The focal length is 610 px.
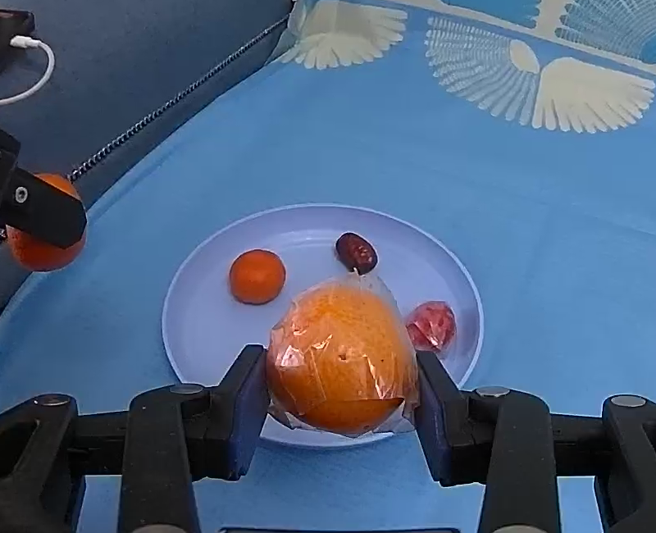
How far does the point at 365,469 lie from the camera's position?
316 mm

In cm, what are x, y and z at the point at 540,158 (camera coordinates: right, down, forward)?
(19.1, -9.5, 52.2)

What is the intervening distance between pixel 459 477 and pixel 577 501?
234 millimetres

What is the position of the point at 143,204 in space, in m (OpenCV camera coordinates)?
(-0.145, -0.047, 0.466)

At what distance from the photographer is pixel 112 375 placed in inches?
14.18

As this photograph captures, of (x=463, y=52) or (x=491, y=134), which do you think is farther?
(x=463, y=52)

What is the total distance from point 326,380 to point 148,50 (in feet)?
1.446

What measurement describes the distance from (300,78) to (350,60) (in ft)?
0.226

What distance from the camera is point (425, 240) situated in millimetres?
418

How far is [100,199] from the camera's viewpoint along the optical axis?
444 millimetres

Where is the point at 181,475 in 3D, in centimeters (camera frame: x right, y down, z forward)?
(-1.8, 2.7, 7.3)

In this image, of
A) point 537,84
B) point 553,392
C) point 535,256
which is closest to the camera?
point 553,392

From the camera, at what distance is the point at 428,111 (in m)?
0.580

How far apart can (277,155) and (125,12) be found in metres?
0.183

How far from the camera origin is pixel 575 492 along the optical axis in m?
0.285

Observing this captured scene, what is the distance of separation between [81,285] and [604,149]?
0.469 metres

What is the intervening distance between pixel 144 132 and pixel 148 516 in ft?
1.589

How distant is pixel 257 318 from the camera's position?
393 millimetres

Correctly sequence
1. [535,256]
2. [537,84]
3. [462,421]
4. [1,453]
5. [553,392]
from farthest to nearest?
[537,84]
[535,256]
[553,392]
[462,421]
[1,453]

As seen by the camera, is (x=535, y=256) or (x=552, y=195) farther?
(x=552, y=195)

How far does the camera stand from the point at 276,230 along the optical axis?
437mm

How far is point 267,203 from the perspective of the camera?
18.90 inches

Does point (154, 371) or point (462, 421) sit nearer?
point (462, 421)
